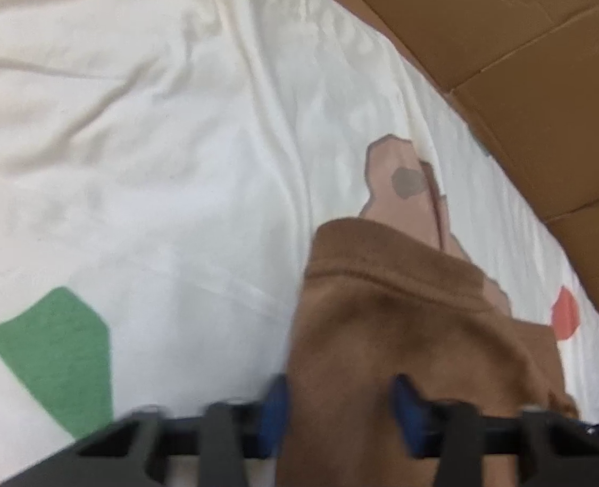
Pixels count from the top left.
Operator: From the camera, how far is the surface at 238,92?
Robot: 167 millimetres
Operator: closer one? the surface at 363,253 / the surface at 292,470
Robot: The surface at 292,470
Operator: depth check: the surface at 71,253 vs the surface at 133,72, which is farther
Robot: The surface at 133,72
Operator: How far into the scene is the surface at 255,65, counting from the camera?
Robot: 179 millimetres
Operator: Please tell me the depth of the surface at 204,373 as seen from the camera.
Robot: 120 millimetres
Operator: How far is it from the surface at 292,470 over to the surface at 204,373?
Robot: 46 millimetres
Operator: Distance between the surface at 71,253 and the surface at 133,72 please
Robot: 75 millimetres
